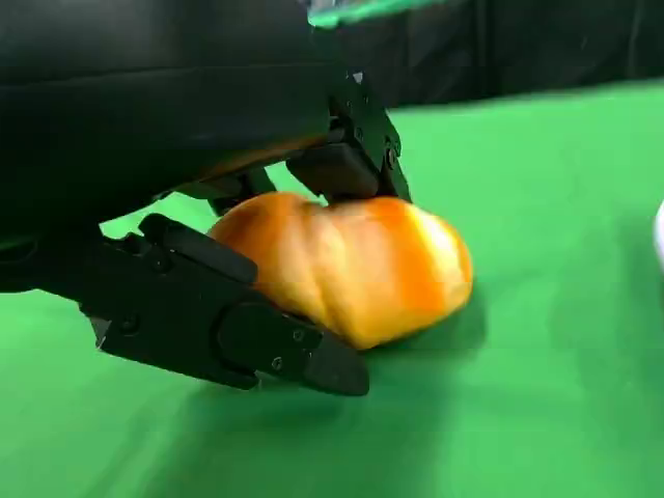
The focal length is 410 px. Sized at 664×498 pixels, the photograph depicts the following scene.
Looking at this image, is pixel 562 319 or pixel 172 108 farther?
pixel 562 319

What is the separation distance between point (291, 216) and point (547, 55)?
66.7 cm

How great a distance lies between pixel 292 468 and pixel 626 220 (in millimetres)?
175

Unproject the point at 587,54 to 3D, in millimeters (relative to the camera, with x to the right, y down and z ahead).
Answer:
(372, -293, 601)

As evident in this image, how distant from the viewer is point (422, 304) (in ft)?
0.413

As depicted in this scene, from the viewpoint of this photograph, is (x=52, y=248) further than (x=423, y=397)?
No

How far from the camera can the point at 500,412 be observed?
0.116 m

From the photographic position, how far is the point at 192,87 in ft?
0.209

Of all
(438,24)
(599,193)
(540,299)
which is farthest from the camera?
(438,24)

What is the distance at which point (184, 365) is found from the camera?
86 mm

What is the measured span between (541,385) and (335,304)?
0.216ft

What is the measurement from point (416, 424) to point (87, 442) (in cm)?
11.4

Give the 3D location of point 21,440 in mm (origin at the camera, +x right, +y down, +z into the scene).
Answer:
(-117, 71, 150)

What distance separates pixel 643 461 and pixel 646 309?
5.9 cm

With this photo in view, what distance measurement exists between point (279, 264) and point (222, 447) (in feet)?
0.207

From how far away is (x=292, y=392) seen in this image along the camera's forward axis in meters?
0.140

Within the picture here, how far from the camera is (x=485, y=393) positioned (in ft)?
0.403

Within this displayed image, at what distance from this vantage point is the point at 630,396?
11.1cm

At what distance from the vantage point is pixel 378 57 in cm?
69.1

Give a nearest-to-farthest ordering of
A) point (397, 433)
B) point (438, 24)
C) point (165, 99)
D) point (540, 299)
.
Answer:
point (165, 99) < point (397, 433) < point (540, 299) < point (438, 24)

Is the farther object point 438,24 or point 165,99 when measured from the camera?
point 438,24

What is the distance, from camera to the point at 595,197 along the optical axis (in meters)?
0.204

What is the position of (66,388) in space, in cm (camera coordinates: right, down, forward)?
(-11.4, 5.8, 17.0)
